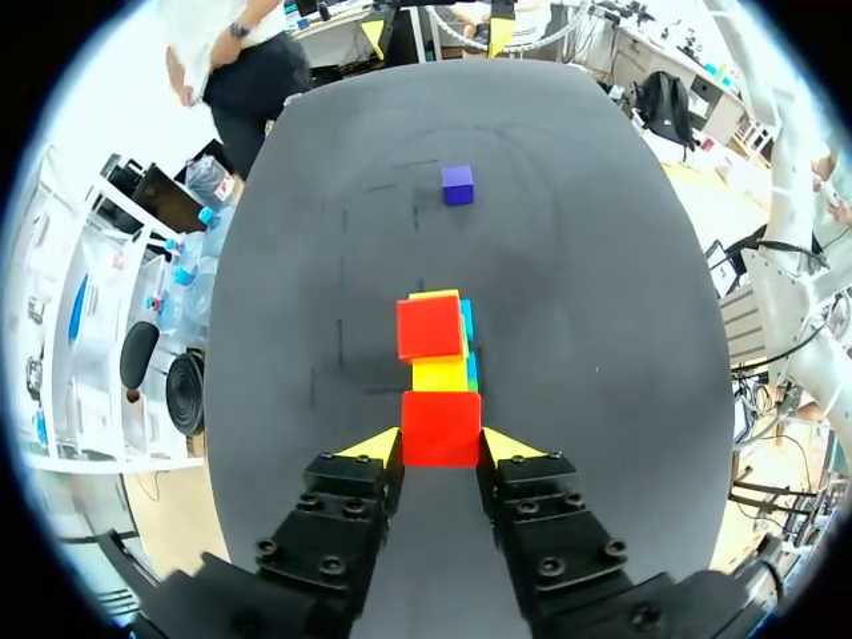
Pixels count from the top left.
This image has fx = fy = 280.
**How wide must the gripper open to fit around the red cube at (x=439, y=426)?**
3.1 centimetres

